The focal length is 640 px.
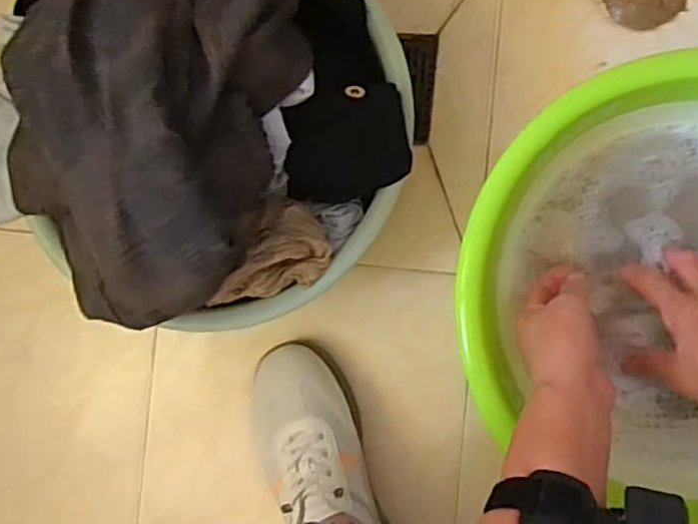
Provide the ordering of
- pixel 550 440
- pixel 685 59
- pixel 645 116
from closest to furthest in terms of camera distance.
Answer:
1. pixel 550 440
2. pixel 685 59
3. pixel 645 116

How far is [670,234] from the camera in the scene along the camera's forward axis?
0.49 meters

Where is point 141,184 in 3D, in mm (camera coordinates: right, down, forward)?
(-113, -44, 371)

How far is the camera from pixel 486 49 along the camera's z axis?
22.32 inches

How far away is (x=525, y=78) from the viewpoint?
55.9 cm

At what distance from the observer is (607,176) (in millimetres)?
501

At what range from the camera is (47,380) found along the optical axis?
683mm

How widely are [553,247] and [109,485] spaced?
48.1 cm

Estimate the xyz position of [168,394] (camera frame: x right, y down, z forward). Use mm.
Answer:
(-170, 127, 649)

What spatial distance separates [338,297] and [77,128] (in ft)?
0.90

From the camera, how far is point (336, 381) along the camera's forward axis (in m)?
0.58

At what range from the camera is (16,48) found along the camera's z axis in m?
0.44

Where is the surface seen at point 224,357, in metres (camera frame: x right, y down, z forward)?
(-0.115, 0.090, 0.632)

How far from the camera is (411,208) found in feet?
1.94

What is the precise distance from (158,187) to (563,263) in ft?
1.06

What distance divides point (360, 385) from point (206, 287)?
234 millimetres

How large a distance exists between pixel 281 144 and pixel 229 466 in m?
0.35

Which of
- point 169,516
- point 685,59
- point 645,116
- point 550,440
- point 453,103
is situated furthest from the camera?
point 169,516

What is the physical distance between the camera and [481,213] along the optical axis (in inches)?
17.79

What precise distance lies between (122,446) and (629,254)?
50.8 cm

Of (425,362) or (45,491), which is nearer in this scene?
(425,362)

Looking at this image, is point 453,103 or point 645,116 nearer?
point 645,116
